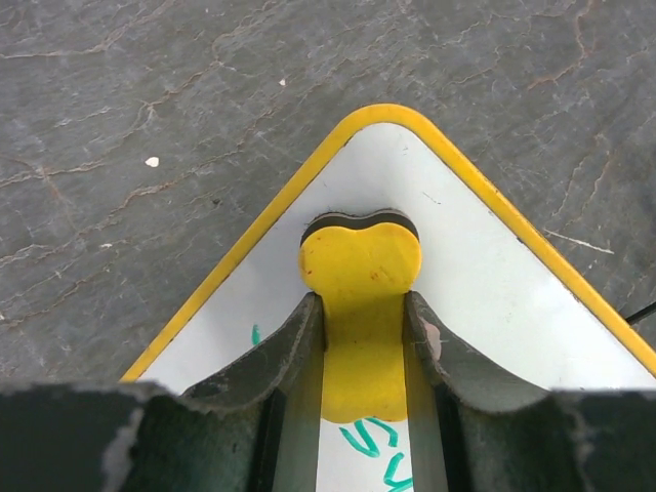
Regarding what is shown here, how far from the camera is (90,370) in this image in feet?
0.806

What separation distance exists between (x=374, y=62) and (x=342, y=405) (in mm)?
253

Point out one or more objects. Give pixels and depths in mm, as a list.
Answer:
- green letters (364, 435): 167 mm
- yellow eraser (361, 308): 140 mm

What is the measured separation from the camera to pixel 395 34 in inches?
12.83

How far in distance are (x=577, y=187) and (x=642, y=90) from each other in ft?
0.432

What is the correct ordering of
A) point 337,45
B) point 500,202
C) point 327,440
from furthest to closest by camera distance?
1. point 337,45
2. point 327,440
3. point 500,202

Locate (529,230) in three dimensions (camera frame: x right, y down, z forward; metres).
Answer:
(0.064, -0.005, 0.135)

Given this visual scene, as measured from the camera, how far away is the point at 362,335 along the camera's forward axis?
14.2cm

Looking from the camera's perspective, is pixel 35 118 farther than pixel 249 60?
No

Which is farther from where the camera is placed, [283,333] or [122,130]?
[122,130]

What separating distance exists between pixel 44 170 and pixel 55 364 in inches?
4.15

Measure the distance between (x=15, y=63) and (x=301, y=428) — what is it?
28.5cm

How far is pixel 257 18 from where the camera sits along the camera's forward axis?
0.304 meters

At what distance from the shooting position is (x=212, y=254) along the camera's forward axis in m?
0.270

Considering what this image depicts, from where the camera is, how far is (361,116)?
139 mm

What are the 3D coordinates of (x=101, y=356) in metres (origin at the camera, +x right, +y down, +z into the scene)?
(-0.120, 0.059, 0.248)

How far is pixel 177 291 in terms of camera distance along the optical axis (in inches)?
10.31

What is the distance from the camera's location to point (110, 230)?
0.260 m
